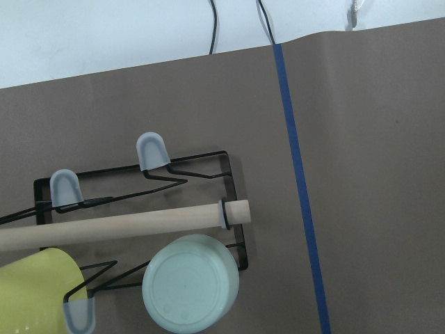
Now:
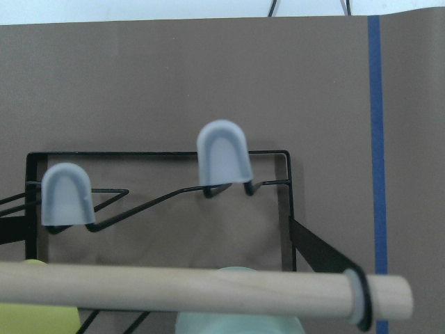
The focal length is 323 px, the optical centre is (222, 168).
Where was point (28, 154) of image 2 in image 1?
[35, 181]
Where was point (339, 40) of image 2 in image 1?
[254, 65]
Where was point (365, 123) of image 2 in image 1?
[281, 123]
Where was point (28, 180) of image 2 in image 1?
[36, 200]
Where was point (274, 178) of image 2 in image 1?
[220, 173]
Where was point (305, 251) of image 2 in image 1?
hidden
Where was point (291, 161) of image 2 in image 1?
[230, 157]
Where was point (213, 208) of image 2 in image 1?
[178, 202]
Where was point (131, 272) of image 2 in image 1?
[104, 219]
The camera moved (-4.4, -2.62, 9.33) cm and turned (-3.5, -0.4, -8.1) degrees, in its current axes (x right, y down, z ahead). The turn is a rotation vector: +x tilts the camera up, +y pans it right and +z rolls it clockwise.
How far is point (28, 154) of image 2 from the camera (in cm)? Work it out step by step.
Same point in image 1: (35, 181)
Lens distortion: small
Without the rotation = (35, 181) rotated by (3.5, 0.4, 8.1) degrees = (39, 135)
Disparity in y = 135 − 154 = -19 px
Pixels from centre = 135 − 168 = -33 px
Depth = (focal length × move down − pixels from centre × move ahead) / disparity = (323 × (-2.62) − (-33) × 9.33) / (-19) = (-846.26 − (-307.89)) / (-19) = -538.37 / (-19) = 28.3 cm
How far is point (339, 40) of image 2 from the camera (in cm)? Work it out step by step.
Same point in image 1: (254, 65)
Lens distortion: small
Without the rotation = (254, 65) rotated by (3.5, 0.4, 8.1) degrees = (273, 49)
Disparity in x = 273 − 339 = -66 px
Pixels from centre = 273 − 222 = 51 px
Depth = (focal length × move right − pixels from centre × move ahead) / disparity = (323 × (-4.4) − 51 × 9.33) / (-66) = (-1421.2 − 475.83) / (-66) = -1897.03 / (-66) = 28.7 cm
